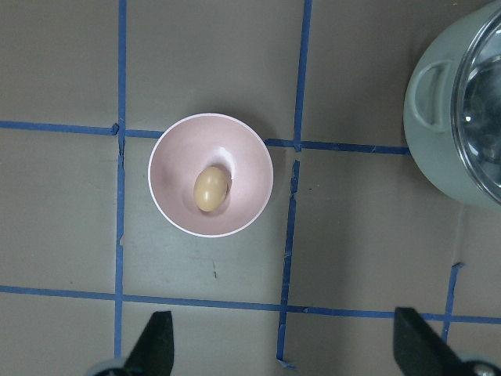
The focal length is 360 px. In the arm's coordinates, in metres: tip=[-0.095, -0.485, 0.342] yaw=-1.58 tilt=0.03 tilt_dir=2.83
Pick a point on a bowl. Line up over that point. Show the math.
Bowl: pixel (202, 141)
Spot straight below the gripper: (265, 204)
Offset right in the picture: about -0.082 m
Offset up in the picture: about 0.076 m
Picture right, in the arm's axes = (cos(yaw), sin(yaw)) = (cos(-1.58), sin(-1.58)) = (-0.009, -1.000)
Picture up, in the arm's axes = (-sin(yaw), cos(yaw)) = (1.000, -0.009)
Move = offset right * picture right + offset up * picture up = -0.082 * (-0.009, -1.000) + 0.076 * (1.000, -0.009) = (0.077, 0.081) m
Target = tip + move = (-0.095, -0.485) + (0.077, 0.081) = (-0.018, -0.404) m
Length of the move = sqrt(0.077^2 + 0.081^2) = 0.112 m
Already lined up (within 0.02 m)? 0.112 >= 0.02, so no
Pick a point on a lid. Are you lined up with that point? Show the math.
Lid: pixel (475, 109)
Spot straight below the gripper: (265, 204)
Offset right in the picture: about 0.262 m
Offset up in the picture: about 0.111 m
Picture right, in the arm's axes = (cos(yaw), sin(yaw)) = (cos(-1.58), sin(-1.58)) = (-0.009, -1.000)
Picture up, in the arm's axes = (-sin(yaw), cos(yaw)) = (1.000, -0.009)
Move = offset right * picture right + offset up * picture up = 0.262 * (-0.009, -1.000) + 0.111 * (1.000, -0.009) = (0.109, -0.263) m
Target = tip + move = (-0.095, -0.485) + (0.109, -0.263) = (0.014, -0.748) m
Length of the move = sqrt(0.109^2 + (-0.263)^2) = 0.285 m
Lined up (within 0.02 m)? 0.285 >= 0.02, so no
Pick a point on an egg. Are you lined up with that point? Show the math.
Egg: pixel (211, 184)
Spot straight below the gripper: (265, 204)
Offset right in the picture: about -0.067 m
Offset up in the picture: about 0.021 m
Picture right, in the arm's axes = (cos(yaw), sin(yaw)) = (cos(-1.58), sin(-1.58)) = (-0.009, -1.000)
Picture up, in the arm's axes = (-sin(yaw), cos(yaw)) = (1.000, -0.009)
Move = offset right * picture right + offset up * picture up = -0.067 * (-0.009, -1.000) + 0.021 * (1.000, -0.009) = (0.022, 0.067) m
Target = tip + move = (-0.095, -0.485) + (0.022, 0.067) = (-0.073, -0.418) m
Length of the move = sqrt(0.022^2 + 0.067^2) = 0.071 m
Lined up (within 0.02 m)? 0.071 >= 0.02, so no
